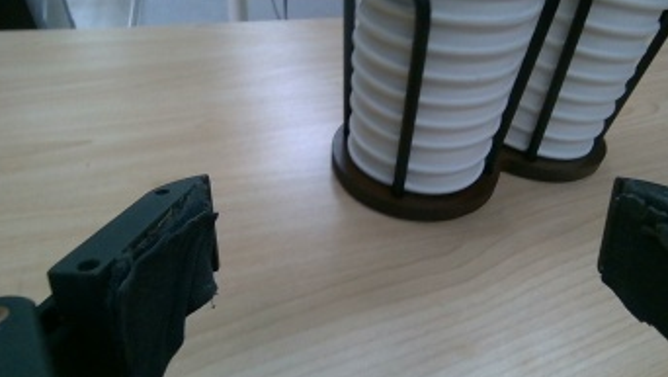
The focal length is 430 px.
closer to camera: the spot at <559, 188> or the spot at <374, 356>?
spot at <374, 356>
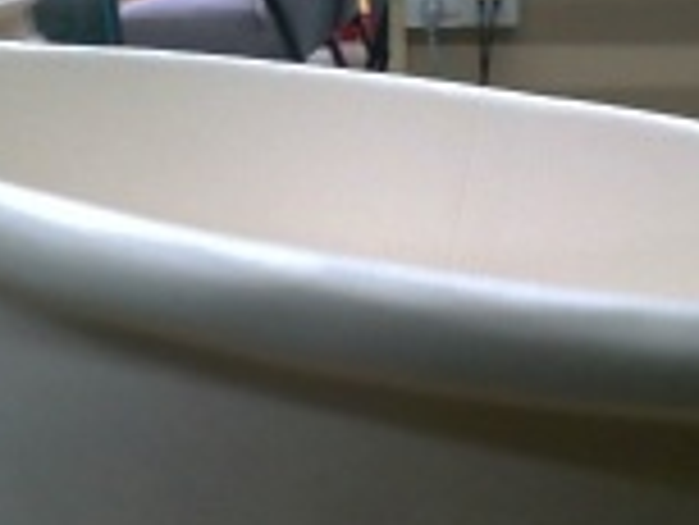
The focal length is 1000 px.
closer to camera: the spot at <637, 134> or the spot at <299, 11>?
spot at <637, 134>
